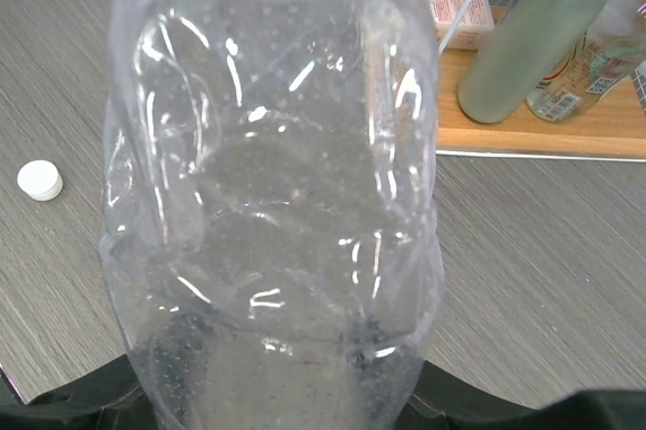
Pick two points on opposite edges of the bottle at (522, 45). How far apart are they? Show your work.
Physical size ~ 5.6 cm
Endpoints: (498, 25), (550, 68)
Size in pixels = sqrt((550 - 498)**2 + (68 - 25)**2) = 67 px
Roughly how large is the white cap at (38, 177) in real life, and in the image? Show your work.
Physical size ~ 3.4 cm
Endpoints: (25, 164), (57, 195)
Size in pixels = sqrt((57 - 25)**2 + (195 - 164)**2) = 45 px
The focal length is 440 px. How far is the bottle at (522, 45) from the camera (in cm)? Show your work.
Depth = focal length * physical size / size in pixels = 440 * 5.6 / 67 = 36.8 cm
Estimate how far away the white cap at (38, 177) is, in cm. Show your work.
Depth = focal length * physical size / size in pixels = 440 * 3.4 / 45 = 33.2 cm
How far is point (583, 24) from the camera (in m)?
0.330
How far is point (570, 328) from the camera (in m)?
0.387
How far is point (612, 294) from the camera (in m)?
0.405
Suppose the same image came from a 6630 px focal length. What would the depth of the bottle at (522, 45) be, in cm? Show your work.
Depth = focal length * physical size / size in pixels = 6630 * 5.6 / 67 = 554.1 cm
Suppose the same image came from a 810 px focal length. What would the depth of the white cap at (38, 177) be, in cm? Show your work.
Depth = focal length * physical size / size in pixels = 810 * 3.4 / 45 = 61.2 cm
